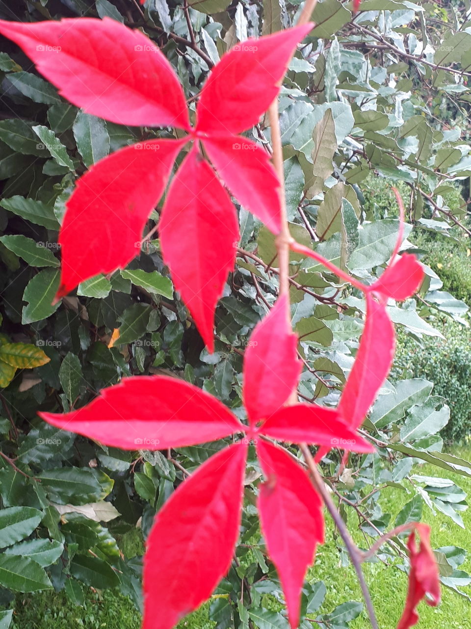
What's the z-distance of the green leaf seen at (76, 485) from the camera (inches)? Number only.

23.4

What's the depth to the red leaflet seen at (198, 240) (inches)? Number only.

10.5

Under 20 inches from the camera, the surface at (265, 364)?

yes

